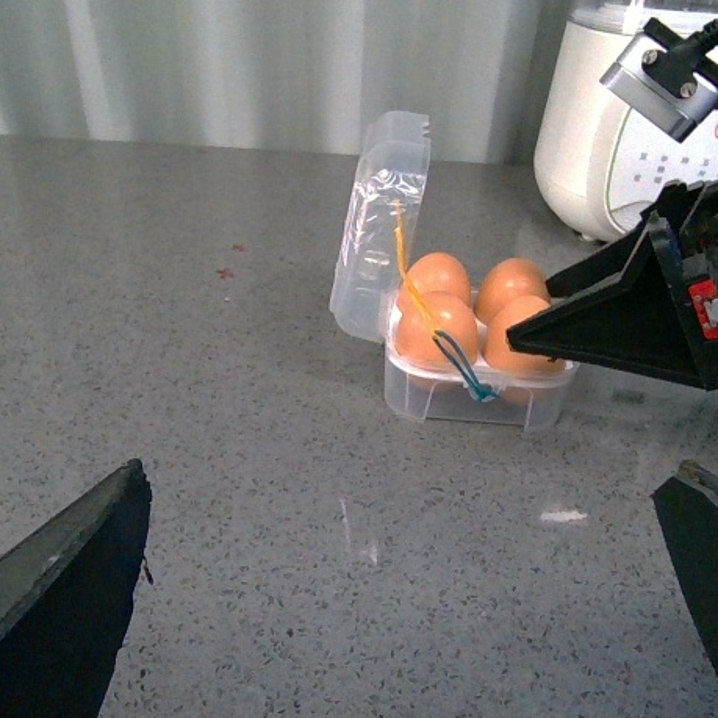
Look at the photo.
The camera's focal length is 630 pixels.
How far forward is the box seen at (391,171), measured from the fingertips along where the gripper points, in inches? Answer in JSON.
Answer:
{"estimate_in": 7.4}
